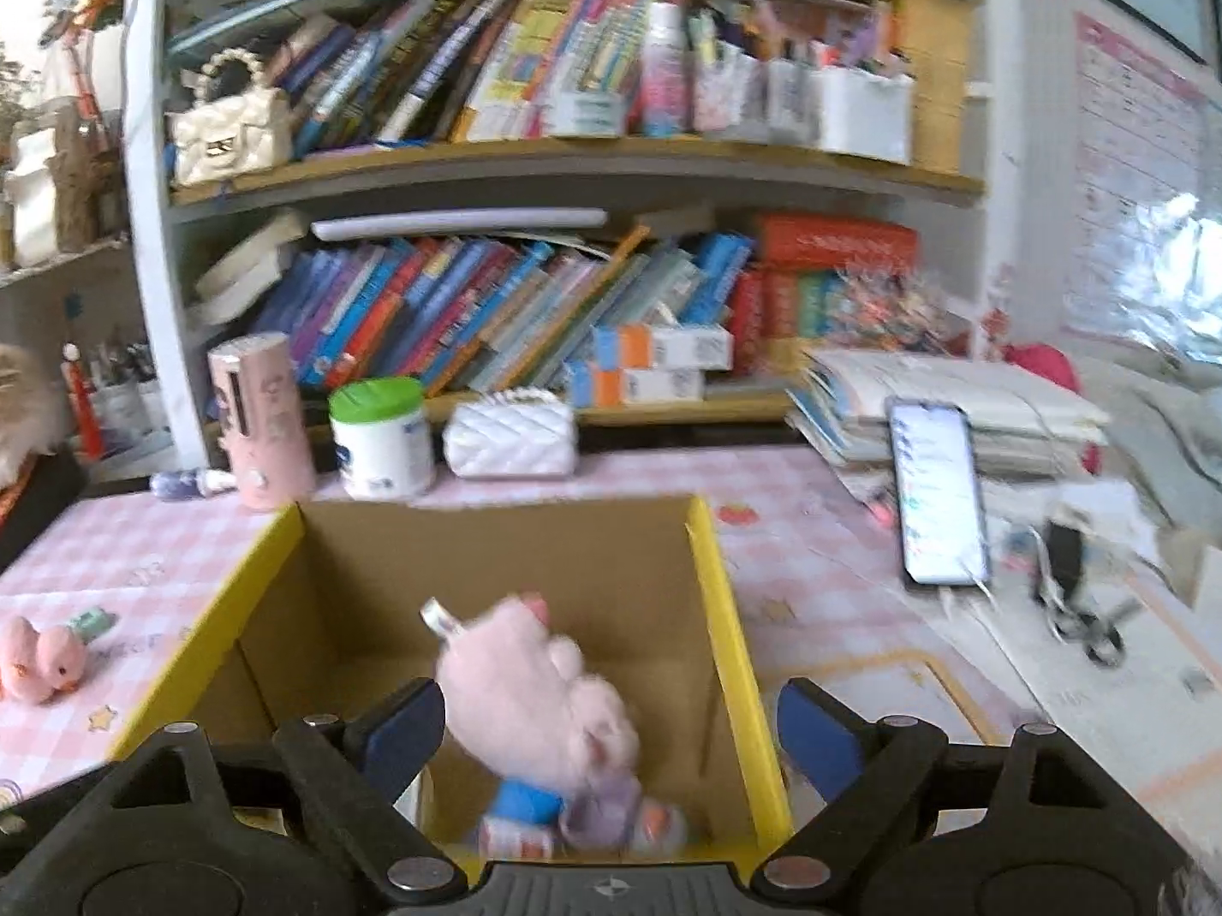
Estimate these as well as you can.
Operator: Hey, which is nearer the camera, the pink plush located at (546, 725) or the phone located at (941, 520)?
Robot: That's the pink plush.
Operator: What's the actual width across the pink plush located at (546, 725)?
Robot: Around 6.7 cm across.
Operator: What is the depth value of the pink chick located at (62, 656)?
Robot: About 32.9 cm.
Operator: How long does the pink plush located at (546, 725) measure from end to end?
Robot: 9.8 cm.
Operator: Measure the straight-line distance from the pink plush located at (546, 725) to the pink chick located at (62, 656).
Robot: Around 36.5 cm, point to point.
